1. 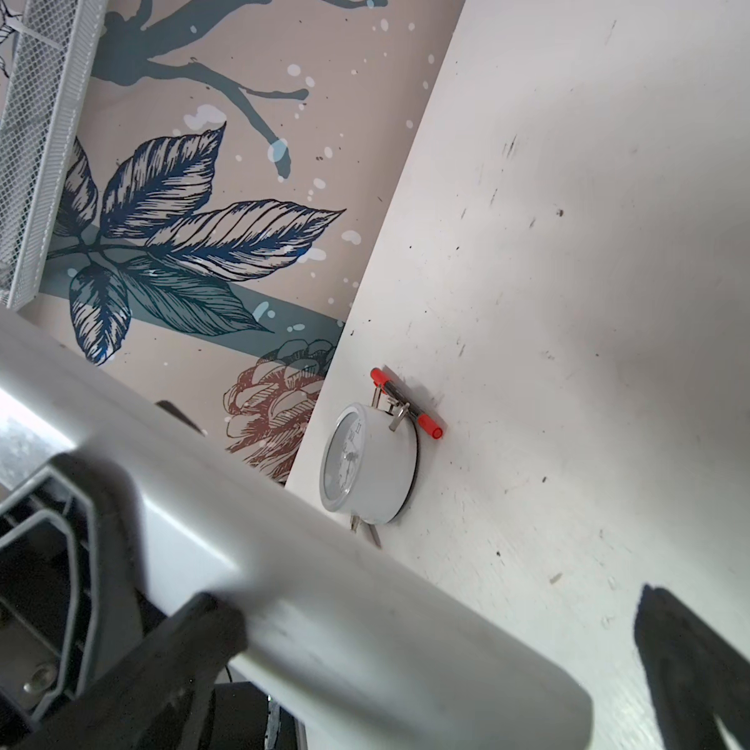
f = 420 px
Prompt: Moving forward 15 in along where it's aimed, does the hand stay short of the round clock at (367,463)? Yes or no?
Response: No

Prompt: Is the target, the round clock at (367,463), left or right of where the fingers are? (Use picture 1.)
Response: left

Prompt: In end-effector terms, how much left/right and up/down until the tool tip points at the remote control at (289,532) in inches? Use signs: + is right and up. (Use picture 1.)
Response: [-1.1, 0.8]

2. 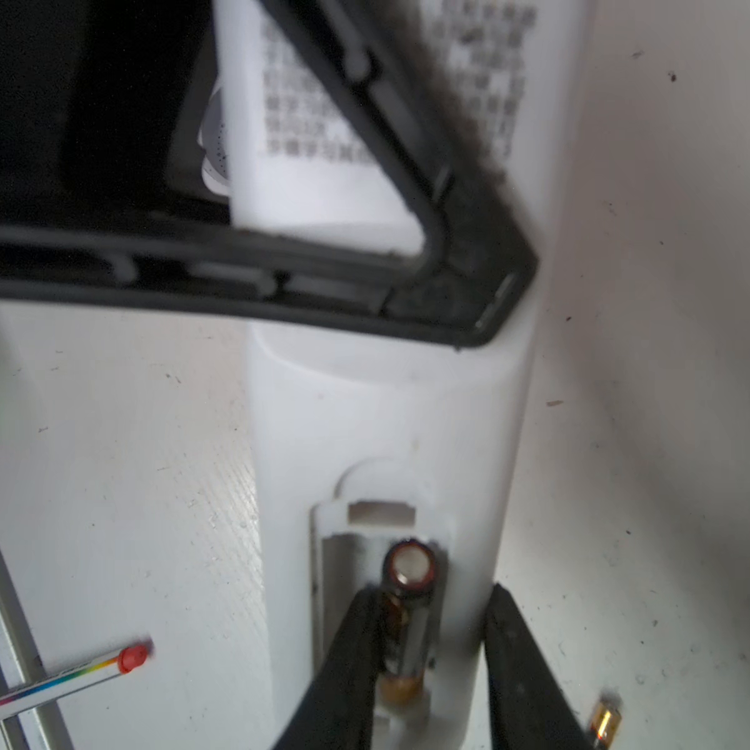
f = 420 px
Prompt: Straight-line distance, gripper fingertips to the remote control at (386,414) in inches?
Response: 2.0

